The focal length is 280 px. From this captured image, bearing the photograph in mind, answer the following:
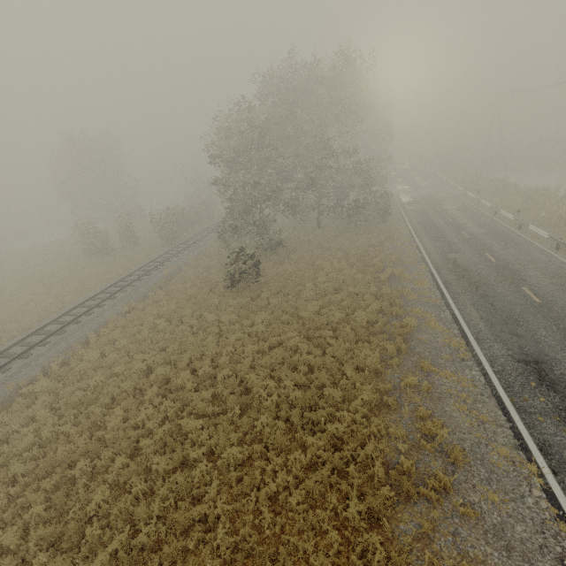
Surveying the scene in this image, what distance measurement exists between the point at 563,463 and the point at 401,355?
5.32 metres

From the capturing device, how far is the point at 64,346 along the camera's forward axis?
15.6 meters

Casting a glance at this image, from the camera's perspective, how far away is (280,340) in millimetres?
13945

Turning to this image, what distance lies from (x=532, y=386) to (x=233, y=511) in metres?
10.1

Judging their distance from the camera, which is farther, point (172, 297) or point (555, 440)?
point (172, 297)

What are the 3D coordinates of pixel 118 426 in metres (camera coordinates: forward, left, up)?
(10.41, 6.04, -5.29)

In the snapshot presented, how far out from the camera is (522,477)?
7238 mm

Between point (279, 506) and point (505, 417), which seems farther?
point (505, 417)

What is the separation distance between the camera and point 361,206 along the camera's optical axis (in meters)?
26.7

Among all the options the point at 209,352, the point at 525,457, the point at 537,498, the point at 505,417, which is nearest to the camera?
the point at 537,498

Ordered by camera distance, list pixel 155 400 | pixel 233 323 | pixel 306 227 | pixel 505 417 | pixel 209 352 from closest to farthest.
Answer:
pixel 505 417
pixel 155 400
pixel 209 352
pixel 233 323
pixel 306 227

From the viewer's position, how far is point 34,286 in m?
26.5

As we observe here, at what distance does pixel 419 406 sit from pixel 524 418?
2.84m

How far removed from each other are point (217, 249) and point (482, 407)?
24.5 metres

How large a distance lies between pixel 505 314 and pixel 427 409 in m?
7.28

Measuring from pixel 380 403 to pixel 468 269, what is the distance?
11.9m

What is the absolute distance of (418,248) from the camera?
71.9ft

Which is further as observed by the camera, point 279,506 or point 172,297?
point 172,297

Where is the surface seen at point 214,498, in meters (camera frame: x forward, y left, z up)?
(7.95, 1.93, -6.05)
